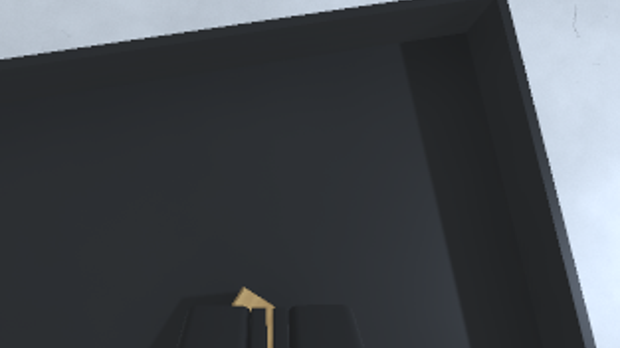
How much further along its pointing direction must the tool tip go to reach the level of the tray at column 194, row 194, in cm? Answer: ~20.0 cm
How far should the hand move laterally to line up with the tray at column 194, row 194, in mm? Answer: left by 34 mm
